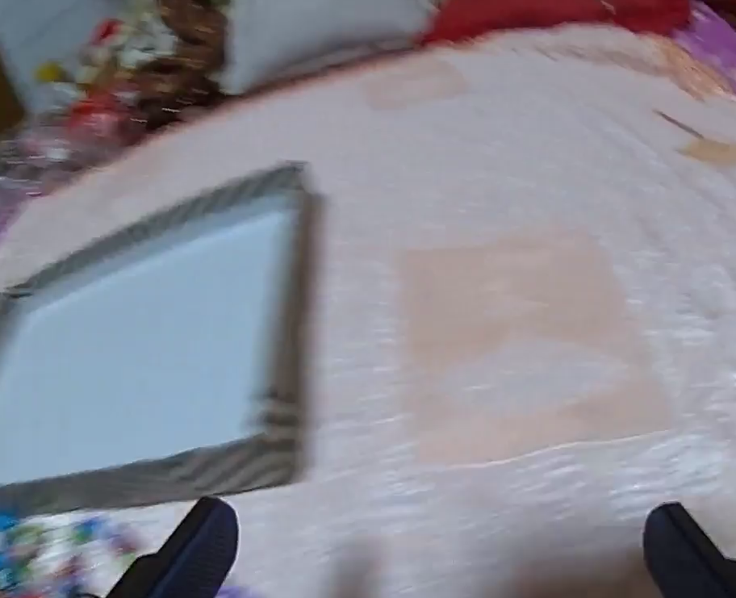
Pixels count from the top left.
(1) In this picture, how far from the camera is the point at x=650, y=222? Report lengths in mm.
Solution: approximately 240 mm
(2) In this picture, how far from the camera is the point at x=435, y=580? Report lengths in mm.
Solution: approximately 142 mm
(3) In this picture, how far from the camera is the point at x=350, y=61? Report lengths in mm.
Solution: approximately 830 mm
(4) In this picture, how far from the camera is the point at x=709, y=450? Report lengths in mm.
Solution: approximately 141 mm
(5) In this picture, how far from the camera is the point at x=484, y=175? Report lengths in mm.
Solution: approximately 317 mm
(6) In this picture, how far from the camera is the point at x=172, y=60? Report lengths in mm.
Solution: approximately 858 mm
